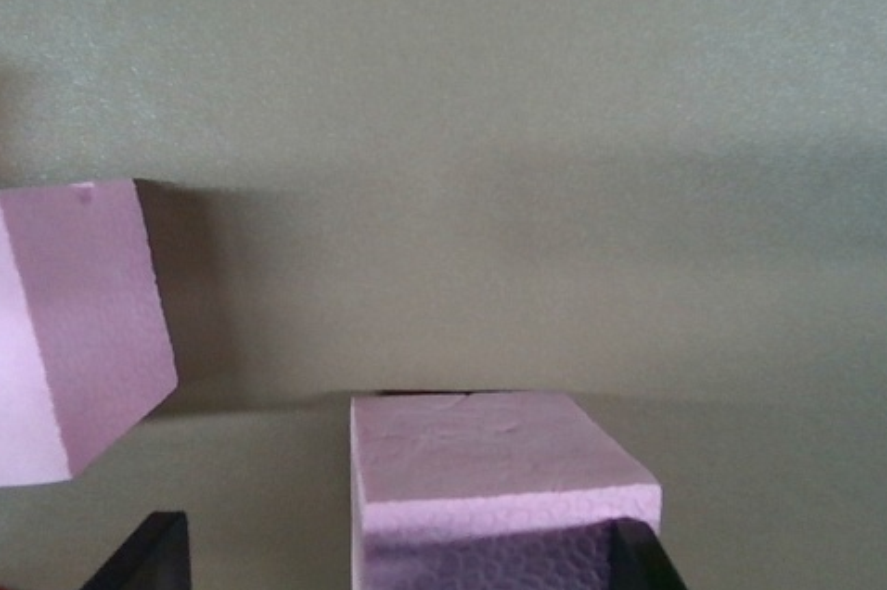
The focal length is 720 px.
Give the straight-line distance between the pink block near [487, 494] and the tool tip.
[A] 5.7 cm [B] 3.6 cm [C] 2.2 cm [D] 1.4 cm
B

